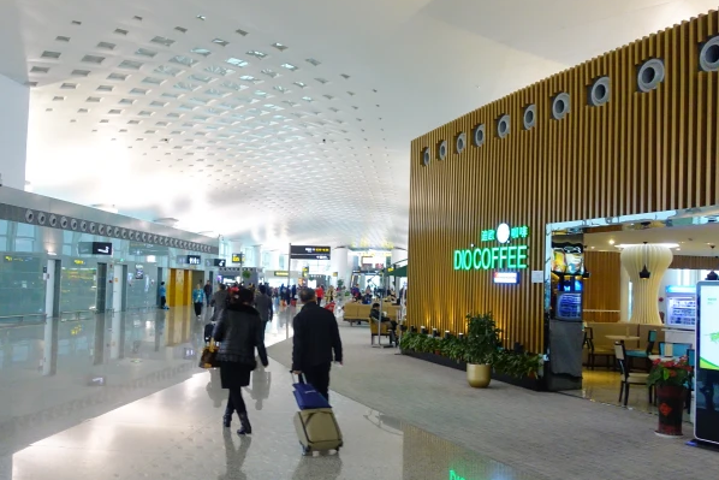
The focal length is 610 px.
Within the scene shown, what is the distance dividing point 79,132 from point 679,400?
22.9 metres

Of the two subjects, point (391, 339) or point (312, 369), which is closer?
point (312, 369)

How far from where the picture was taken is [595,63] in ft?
32.2

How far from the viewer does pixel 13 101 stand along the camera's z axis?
1827cm

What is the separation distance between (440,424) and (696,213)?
4.12 metres

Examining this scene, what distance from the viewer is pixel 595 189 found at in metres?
9.39

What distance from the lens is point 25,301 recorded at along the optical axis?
20531 millimetres

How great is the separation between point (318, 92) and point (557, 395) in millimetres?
13192

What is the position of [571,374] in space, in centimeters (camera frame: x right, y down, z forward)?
(349, 222, 1005)

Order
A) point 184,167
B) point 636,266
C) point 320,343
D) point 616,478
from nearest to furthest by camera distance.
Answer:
point 616,478
point 320,343
point 636,266
point 184,167

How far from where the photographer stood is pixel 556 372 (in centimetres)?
990

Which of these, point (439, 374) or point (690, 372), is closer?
point (690, 372)

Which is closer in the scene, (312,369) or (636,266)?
(312,369)

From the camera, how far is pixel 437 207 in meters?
14.5

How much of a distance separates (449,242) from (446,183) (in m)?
1.42

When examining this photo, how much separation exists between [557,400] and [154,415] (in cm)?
578

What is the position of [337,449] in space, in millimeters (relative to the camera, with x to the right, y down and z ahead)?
(-210, 1961, 5611)

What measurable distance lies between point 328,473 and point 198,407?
9.67 feet

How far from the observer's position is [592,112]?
9.74m

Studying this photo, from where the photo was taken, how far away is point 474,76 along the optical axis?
17113mm

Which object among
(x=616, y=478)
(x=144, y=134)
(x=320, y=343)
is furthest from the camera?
(x=144, y=134)

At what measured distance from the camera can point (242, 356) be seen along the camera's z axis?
5.94 meters

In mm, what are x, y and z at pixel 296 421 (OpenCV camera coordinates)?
(-599, 1720, 5667)
